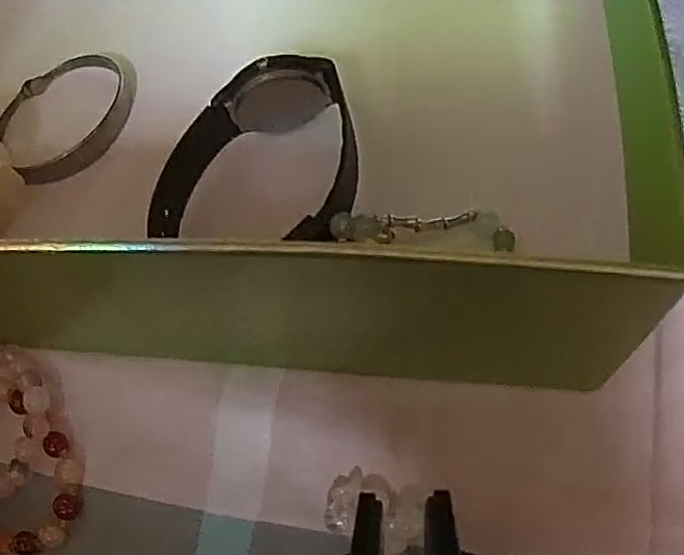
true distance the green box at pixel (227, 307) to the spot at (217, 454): 2.1 in.
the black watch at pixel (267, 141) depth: 8.1 in.
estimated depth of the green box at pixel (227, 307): 5.2 in.
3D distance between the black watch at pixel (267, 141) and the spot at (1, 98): 5.1 in.
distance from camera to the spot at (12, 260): 4.7 in.
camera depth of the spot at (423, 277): 4.3 in.
